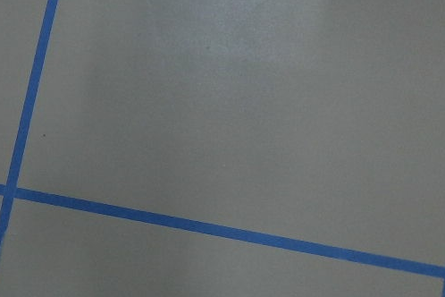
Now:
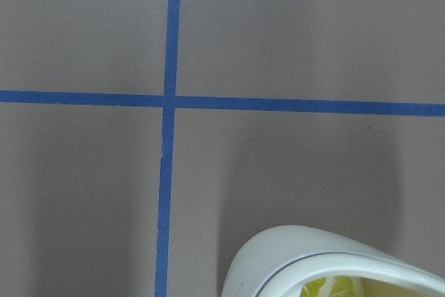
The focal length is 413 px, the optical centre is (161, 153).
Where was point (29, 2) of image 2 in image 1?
[323, 157]
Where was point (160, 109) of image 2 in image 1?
[441, 280]
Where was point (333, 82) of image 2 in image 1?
out of view
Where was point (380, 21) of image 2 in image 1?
out of view
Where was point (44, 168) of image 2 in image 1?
out of view
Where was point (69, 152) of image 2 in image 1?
out of view
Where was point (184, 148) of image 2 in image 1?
out of view
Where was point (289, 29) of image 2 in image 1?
out of view
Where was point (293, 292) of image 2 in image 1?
out of view
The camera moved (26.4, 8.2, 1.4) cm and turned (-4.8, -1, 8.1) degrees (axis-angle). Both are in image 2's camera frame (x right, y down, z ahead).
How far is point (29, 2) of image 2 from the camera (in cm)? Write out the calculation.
In image 1: (323, 157)
Lens distortion: small
With the camera's turn undone = (323, 157) rotated by (4.8, 1, -8.1) degrees = (329, 99)
Parallax in x = 329 - 29 = 300 px
Pixels from centre = 329 - 161 = 168 px
Depth = (focal length · move right - pixels from centre · move ahead) / parallax = (413 · 26.4 - 168 · 1.4) / 300 = (10903.2 - 235.2) / 300 = 10668 / 300 = 35.6 cm
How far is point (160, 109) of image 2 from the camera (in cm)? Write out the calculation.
In image 1: (441, 280)
Lens distortion: small
With the camera's turn undone = (441, 280) rotated by (4.8, 1, -8.1) degrees = (459, 204)
Parallax in x = 459 - 160 = 299 px
Pixels from centre = 459 - 161 = 298 px
Depth = (focal length · move right - pixels from centre · move ahead) / parallax = (413 · 26.4 - 298 · 1.4) / 299 = (10903.2 - 417.2) / 299 = 10486 / 299 = 35.1 cm
